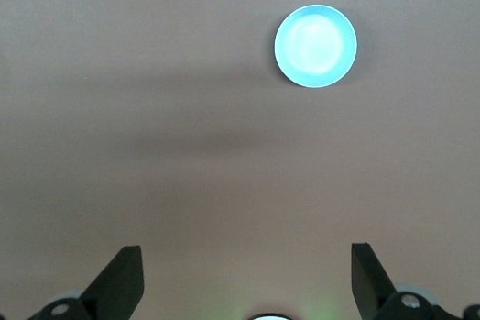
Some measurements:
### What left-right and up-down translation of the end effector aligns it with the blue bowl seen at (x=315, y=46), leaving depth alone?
0.085 m to the right; 0.129 m up

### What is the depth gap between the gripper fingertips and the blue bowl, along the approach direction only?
about 0.406 m

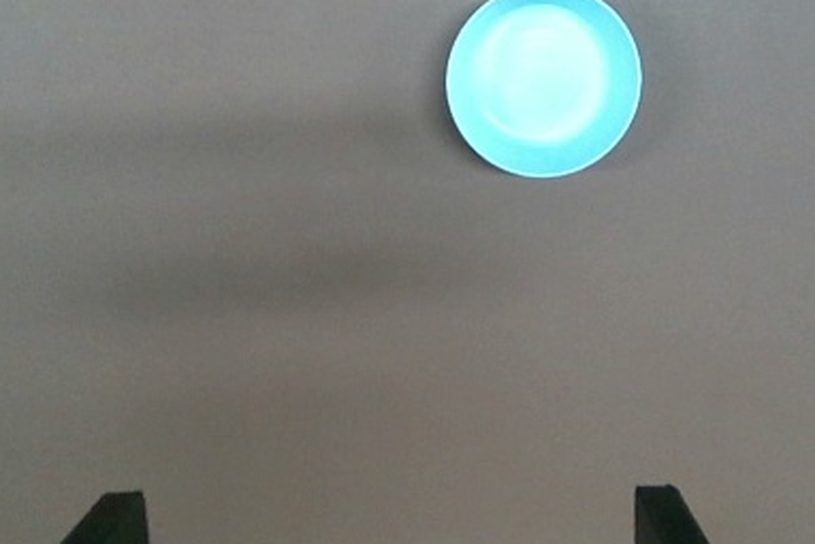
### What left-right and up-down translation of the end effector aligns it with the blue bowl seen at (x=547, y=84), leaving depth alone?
0.081 m to the right; 0.092 m up

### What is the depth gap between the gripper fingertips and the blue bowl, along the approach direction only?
about 0.394 m

